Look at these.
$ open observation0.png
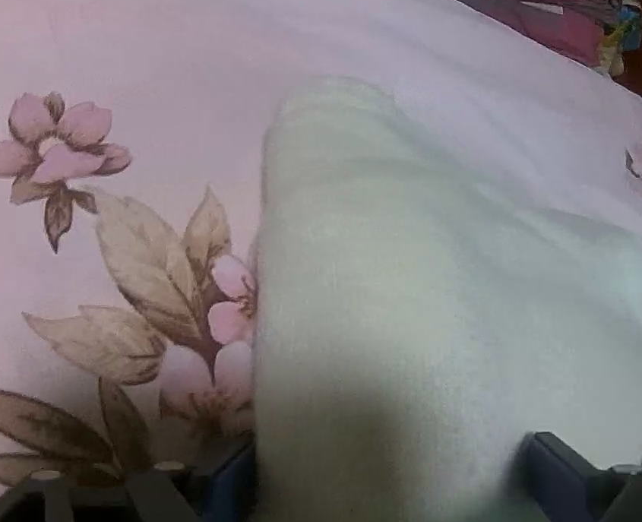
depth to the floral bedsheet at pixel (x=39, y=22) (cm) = 19.6
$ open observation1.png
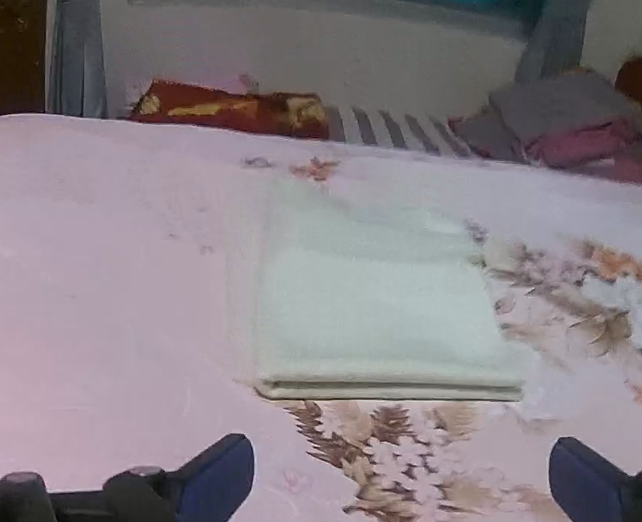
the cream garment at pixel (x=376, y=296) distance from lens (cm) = 45.7
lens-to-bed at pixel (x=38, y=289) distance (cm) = 41.8
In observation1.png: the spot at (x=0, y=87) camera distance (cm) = 193.9
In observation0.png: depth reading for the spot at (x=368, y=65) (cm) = 27.1
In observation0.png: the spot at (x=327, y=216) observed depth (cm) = 16.9
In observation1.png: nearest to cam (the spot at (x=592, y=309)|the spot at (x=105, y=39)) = spot at (x=592, y=309)
